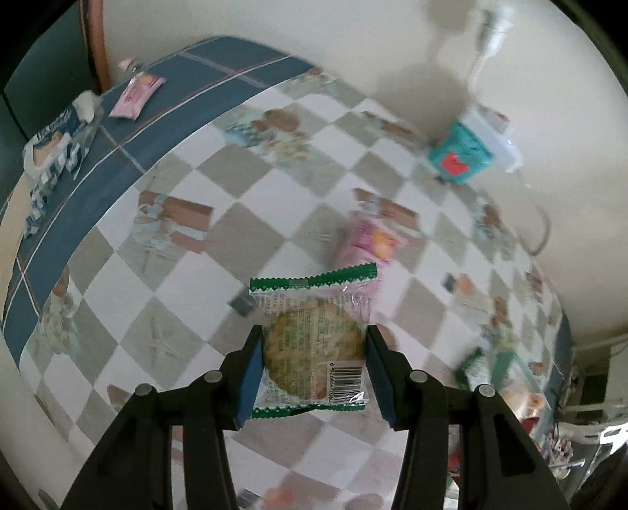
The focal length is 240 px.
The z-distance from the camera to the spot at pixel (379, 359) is 8.6 cm.
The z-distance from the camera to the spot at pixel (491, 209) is 35.2 cm.
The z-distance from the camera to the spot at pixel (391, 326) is 23.6 cm.
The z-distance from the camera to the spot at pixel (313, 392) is 10.2 cm.
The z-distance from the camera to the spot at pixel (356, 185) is 27.2 cm.
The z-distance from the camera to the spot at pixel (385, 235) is 22.5 cm.
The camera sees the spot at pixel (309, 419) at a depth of 19.0 cm.
